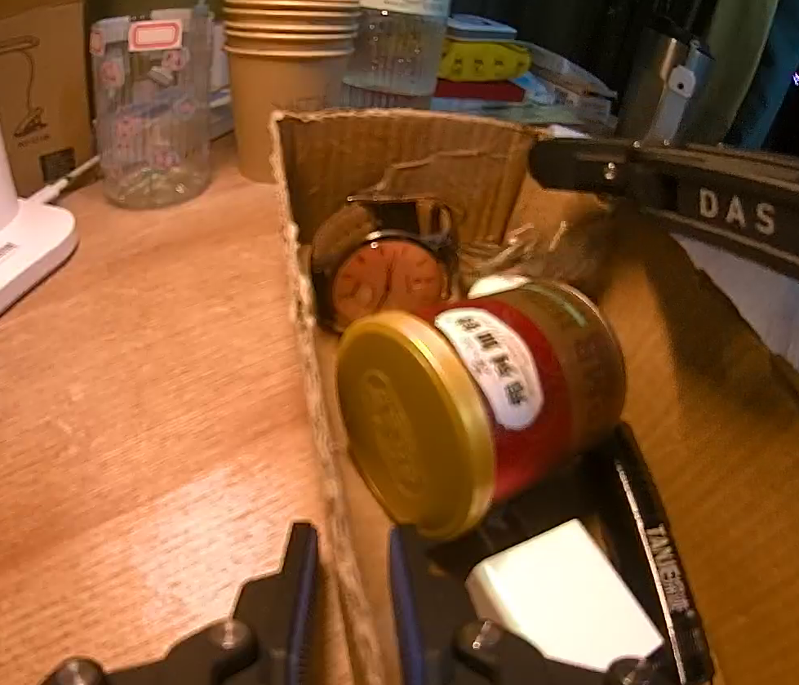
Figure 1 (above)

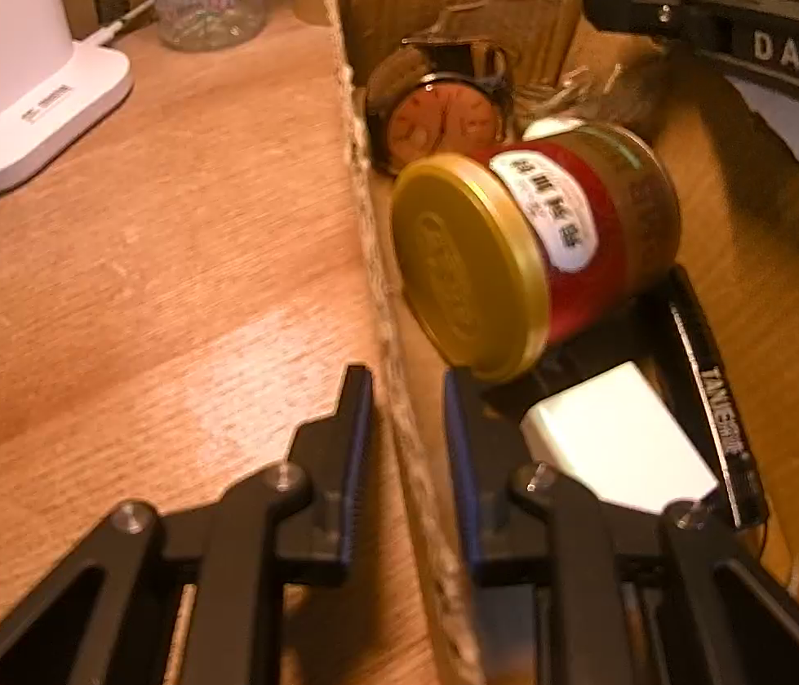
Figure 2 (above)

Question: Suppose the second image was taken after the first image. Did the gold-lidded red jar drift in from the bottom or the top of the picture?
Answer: The bottom.

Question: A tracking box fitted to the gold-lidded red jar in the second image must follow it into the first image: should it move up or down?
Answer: Down.

